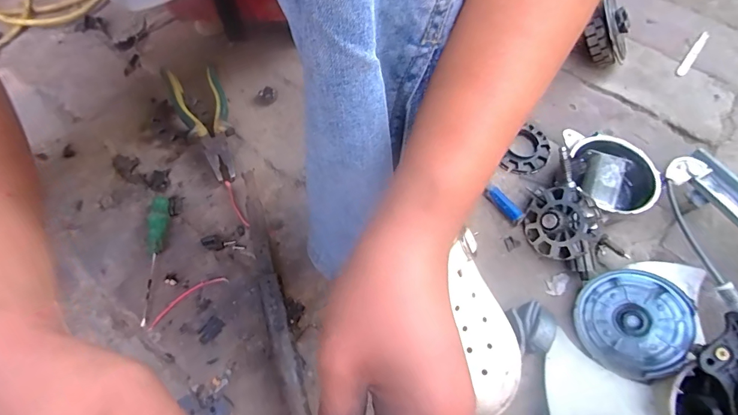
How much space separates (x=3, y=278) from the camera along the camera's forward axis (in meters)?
0.18

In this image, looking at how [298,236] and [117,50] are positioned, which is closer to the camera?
[298,236]

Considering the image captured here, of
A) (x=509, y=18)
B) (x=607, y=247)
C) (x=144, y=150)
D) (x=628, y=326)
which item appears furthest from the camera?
(x=144, y=150)

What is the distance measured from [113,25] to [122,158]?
25.8 centimetres

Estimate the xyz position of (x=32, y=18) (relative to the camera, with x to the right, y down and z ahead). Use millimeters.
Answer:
(-540, -302, 613)

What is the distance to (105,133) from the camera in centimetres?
52.2

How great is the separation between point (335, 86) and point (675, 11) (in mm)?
719

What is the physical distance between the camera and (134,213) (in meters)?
0.47

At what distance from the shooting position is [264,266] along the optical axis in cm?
41.9

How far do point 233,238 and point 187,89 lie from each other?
238 millimetres

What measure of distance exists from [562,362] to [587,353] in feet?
0.10

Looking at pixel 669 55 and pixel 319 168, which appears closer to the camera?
pixel 319 168

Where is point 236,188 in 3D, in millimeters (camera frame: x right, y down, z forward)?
(-166, -24, 484)

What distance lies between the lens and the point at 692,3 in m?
0.64

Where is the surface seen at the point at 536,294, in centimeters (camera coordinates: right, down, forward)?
(18.7, 9.7, 44.2)

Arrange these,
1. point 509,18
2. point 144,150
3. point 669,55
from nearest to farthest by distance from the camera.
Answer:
point 509,18 < point 144,150 < point 669,55

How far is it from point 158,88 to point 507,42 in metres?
0.53

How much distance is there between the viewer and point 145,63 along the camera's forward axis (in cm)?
57.5

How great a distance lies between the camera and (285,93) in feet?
1.82

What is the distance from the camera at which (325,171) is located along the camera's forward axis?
22.3 centimetres

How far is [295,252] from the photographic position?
453mm

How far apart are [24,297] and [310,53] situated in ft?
0.57
